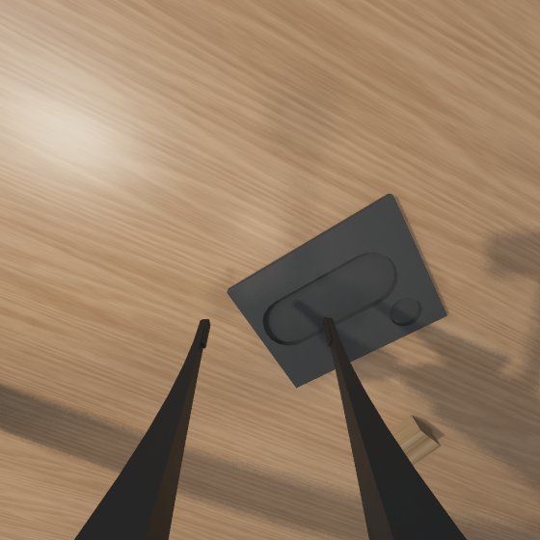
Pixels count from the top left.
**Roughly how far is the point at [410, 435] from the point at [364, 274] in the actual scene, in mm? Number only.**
175

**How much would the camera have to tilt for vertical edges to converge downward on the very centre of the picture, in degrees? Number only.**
18

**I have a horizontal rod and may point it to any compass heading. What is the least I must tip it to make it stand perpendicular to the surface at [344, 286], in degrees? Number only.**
90

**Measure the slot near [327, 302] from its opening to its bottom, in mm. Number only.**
6

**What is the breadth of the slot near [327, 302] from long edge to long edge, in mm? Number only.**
47

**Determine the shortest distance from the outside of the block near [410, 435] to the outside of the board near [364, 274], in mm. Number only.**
99

